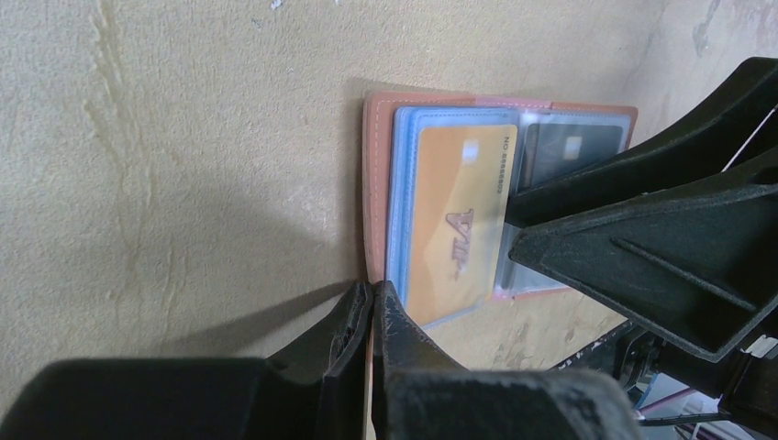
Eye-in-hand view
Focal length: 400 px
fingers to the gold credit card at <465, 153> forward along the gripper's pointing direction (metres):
0.045
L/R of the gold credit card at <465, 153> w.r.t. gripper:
right
